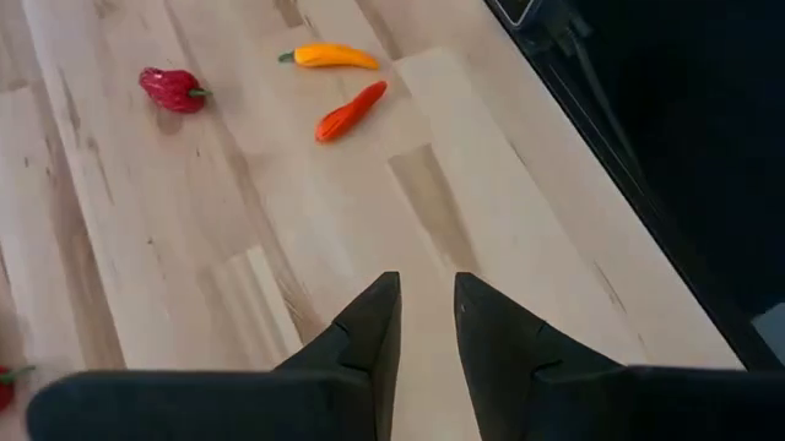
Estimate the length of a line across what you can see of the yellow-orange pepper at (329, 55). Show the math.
Actual size ≈ 6.1 cm
Edges: (286, 53), (372, 57)
Apparent size = √((372 - 286)² + (57 - 53)²) = 86 px
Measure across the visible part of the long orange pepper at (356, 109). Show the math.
Actual size ≈ 5.8 cm
Edges: (315, 138), (385, 90)
Apparent size = √((385 - 315)² + (138 - 90)²) = 85 px
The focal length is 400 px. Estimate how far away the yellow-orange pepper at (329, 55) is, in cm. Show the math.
Distance from the camera = focal length · actual size / apparent size = 400 · 6.1 / 86 = 28.4 cm
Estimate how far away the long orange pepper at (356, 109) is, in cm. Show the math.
Distance from the camera = focal length · actual size / apparent size = 400 · 5.8 / 85 = 27.3 cm
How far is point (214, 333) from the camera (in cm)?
21.9
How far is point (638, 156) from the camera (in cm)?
27.5
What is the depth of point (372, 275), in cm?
23.6
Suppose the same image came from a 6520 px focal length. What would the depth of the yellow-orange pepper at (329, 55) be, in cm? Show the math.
Distance from the camera = focal length · actual size / apparent size = 6520 · 6.1 / 86 = 462.5 cm
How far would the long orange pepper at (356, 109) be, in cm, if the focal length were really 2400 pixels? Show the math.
Distance from the camera = focal length · actual size / apparent size = 2400 · 5.8 / 85 = 163.8 cm
